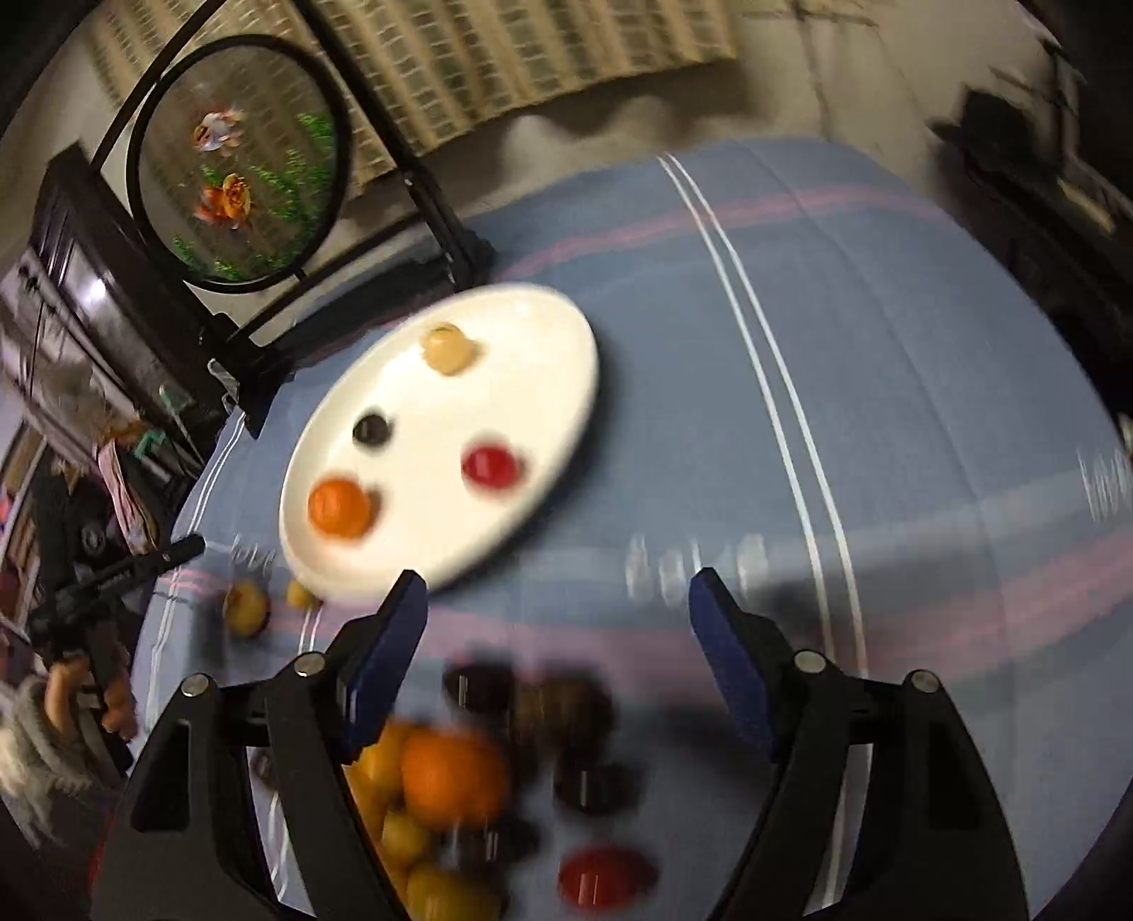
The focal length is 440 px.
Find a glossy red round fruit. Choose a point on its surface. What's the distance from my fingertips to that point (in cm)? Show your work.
Where the fingertips would meet: pixel (565, 582), depth ≈ 12.9 cm
Glossy red round fruit: pixel (489, 465), depth ≈ 22.4 cm
Forward = object depth − fingertip depth = 22.4 − 12.9 = 9.5 cm
Right of the fingertips ≈ -3.8 cm
Down from the fingertips ≈ -3.5 cm
Total distance = √(forward² + right² + down²) = √(9.5² + (-3.8)² + (-3.5)²) = 10.8 cm
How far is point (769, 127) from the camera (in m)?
0.682
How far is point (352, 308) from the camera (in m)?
0.421
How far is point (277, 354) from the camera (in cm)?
46.2
